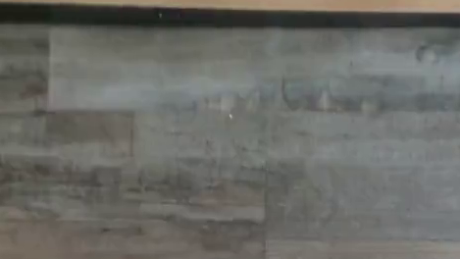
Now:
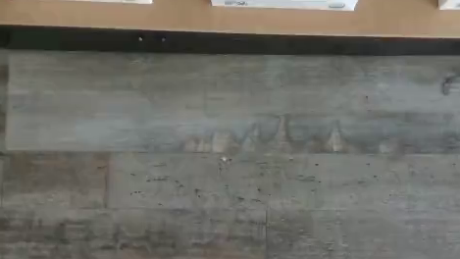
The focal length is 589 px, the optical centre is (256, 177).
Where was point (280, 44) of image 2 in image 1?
[277, 18]
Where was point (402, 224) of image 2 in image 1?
[380, 170]
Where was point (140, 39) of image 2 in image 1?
[160, 16]
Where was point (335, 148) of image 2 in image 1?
[325, 107]
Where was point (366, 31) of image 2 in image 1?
[348, 6]
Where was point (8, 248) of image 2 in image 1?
[52, 190]
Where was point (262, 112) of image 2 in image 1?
[263, 76]
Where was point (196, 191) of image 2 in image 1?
[207, 143]
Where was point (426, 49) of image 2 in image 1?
[401, 21]
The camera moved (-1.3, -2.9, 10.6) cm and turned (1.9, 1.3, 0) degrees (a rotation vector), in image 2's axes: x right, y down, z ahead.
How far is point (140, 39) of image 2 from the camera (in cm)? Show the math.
Same point in image 1: (160, 16)
Lens distortion: small
With the camera's turn undone = (160, 16) rotated by (-1.9, -1.3, 0) degrees = (147, 36)
Parallax in x = 147 − 140 = 7 px, too small to triangulate
Depth ≈ 52.6 cm
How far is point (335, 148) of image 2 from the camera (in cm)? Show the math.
Same point in image 1: (325, 107)
Lens distortion: small
With the camera's turn undone = (325, 107) rotated by (-1.9, -1.3, 0) degrees = (311, 127)
Parallax in x = 311 − 335 = -24 px
Pixels from centre = 311 − 256 = 55 px
Depth = (focal length × move right − pixels from centre × move ahead) ÷ parallax = (589 × (-1.3) − 55 × 10.6) ÷ (-24) = (-765.7 − 583) ÷ (-24) = -1348.7 ÷ (-24) = 56.2 cm
